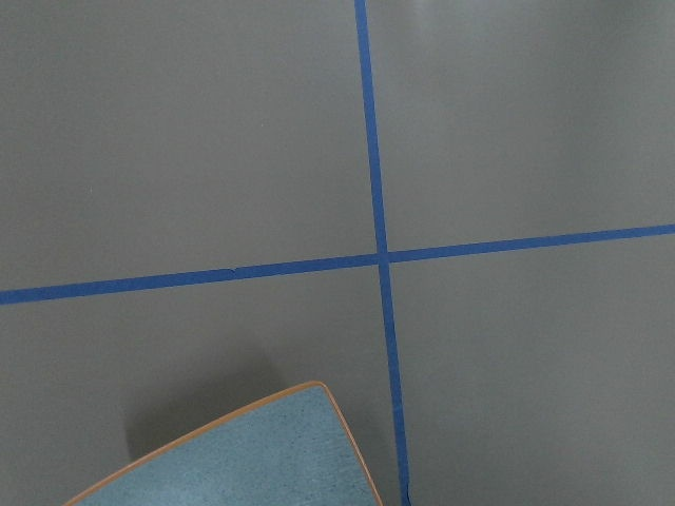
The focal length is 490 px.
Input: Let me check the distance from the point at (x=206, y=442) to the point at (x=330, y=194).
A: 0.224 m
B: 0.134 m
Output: A
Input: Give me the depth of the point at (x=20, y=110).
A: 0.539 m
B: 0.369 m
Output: B
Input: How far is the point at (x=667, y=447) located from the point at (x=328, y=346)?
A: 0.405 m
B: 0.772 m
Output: A
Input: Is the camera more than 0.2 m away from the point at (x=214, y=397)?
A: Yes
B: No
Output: A
